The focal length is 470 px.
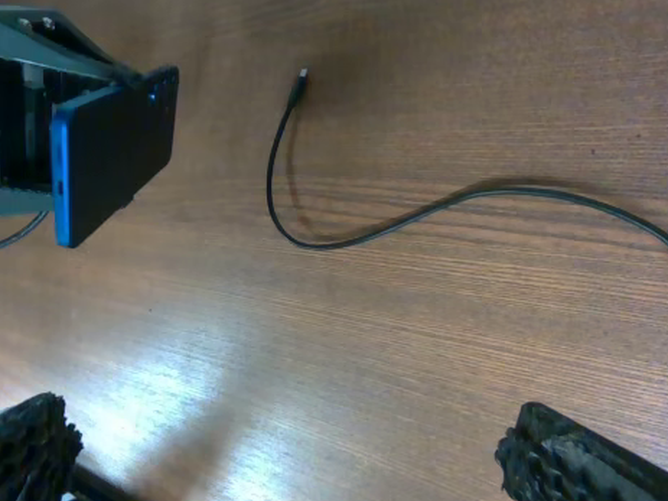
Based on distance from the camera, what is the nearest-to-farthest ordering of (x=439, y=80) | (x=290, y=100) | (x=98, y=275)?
(x=439, y=80)
(x=290, y=100)
(x=98, y=275)

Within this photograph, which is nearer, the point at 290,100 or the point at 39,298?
the point at 290,100

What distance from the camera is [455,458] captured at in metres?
0.33

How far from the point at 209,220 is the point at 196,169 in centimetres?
5.4

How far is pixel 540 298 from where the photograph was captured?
11.94 inches

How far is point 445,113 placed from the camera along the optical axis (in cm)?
33.2

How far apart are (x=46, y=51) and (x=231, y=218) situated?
0.21 m

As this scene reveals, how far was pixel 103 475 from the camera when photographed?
1.699 feet

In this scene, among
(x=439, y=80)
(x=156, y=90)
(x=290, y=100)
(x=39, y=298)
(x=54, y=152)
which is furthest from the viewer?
(x=39, y=298)

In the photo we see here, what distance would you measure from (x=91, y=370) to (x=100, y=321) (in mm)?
62

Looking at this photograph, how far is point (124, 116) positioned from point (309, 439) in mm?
282

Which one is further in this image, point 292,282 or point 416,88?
point 292,282

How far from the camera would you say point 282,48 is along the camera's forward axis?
40.1 cm

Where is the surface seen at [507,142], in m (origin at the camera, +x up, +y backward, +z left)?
(0.070, -0.313, -0.111)

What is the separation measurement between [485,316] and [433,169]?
10.6 centimetres

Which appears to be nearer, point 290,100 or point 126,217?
point 290,100

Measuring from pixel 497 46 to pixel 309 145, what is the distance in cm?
15.3

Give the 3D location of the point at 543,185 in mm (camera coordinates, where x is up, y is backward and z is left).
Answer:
(40, -303, -129)

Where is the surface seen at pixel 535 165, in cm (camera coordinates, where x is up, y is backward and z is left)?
(5.4, -30.5, -12.6)

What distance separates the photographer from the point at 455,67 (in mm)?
330

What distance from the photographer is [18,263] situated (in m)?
0.62

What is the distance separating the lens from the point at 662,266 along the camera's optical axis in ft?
0.90

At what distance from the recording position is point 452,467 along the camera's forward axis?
1.078ft
